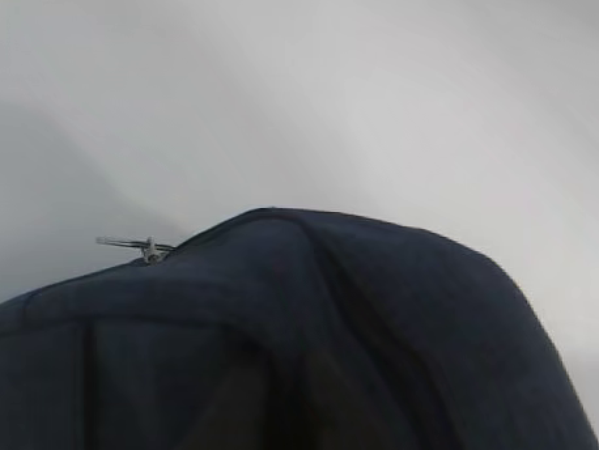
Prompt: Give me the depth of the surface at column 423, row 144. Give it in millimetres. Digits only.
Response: 388

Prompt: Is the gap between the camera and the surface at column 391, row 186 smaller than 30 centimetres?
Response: no

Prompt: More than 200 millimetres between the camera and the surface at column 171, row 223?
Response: yes

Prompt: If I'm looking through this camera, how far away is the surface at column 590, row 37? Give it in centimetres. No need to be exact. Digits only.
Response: 46

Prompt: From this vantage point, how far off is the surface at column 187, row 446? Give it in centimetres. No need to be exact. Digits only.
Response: 8

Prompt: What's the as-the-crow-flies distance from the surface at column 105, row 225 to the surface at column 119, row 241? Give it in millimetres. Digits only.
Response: 11

